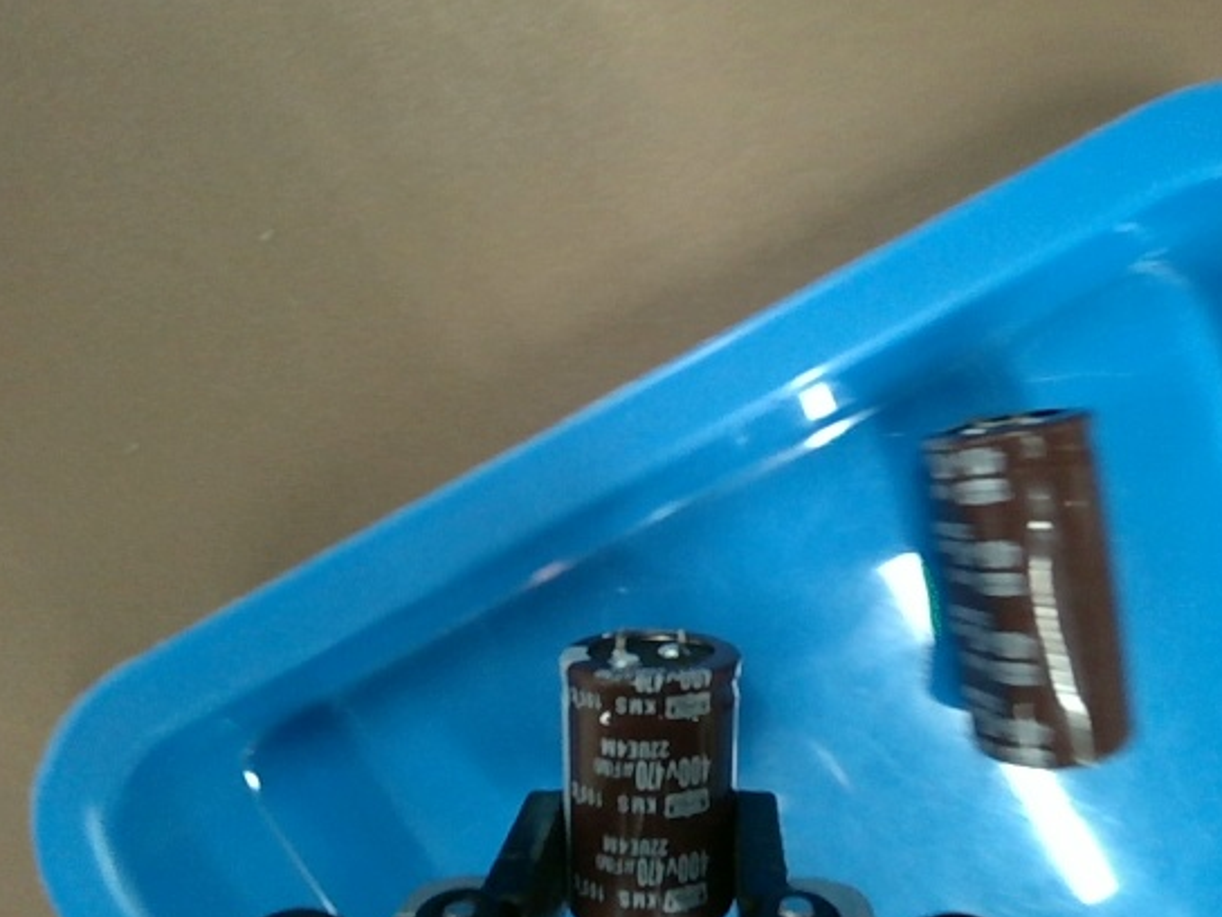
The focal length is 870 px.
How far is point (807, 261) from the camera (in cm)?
16.9
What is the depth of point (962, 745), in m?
0.18
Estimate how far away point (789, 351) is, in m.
0.14
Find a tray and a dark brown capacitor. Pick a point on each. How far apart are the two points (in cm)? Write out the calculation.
Tray: pixel (1193, 277), depth: about 16.3 cm
Dark brown capacitor: pixel (648, 697), depth: about 12.8 cm
Difference across the image: about 12.4 cm
Depth difference = 16.3 - 12.8 = 3.5 cm
Straight-line distance = sqrt(difference across the image^2 + depth difference^2) = sqrt(12.4^2 + 3.5^2) = 12.9 cm
